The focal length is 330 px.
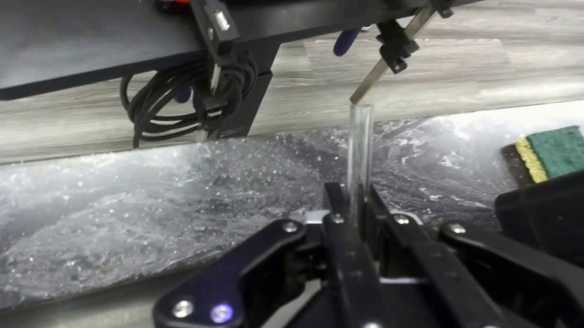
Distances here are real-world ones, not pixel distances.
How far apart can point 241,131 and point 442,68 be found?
1.306 m

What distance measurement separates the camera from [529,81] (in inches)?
70.71

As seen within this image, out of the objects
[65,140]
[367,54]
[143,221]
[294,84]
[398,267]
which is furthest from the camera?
[367,54]

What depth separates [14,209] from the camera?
0.655 ft

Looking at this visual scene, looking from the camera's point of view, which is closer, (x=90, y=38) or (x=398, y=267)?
(x=398, y=267)

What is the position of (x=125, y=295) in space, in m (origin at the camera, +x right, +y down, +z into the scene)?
(-0.157, 0.123, 0.317)

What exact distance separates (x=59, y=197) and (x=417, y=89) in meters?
1.568

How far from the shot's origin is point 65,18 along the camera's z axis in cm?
26.2

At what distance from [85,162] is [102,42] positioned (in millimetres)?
107

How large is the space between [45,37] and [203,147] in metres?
0.147

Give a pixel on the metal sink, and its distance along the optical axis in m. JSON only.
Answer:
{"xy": [114, 309], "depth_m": 0.314}

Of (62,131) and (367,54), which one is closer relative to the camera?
(62,131)

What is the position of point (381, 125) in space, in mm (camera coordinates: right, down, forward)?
(80, -36, 300)

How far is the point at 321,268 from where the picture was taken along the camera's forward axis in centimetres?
12.5

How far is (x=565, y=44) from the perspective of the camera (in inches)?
79.35

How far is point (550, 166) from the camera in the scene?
328 millimetres

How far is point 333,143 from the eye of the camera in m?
0.278

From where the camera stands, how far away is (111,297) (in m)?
0.314
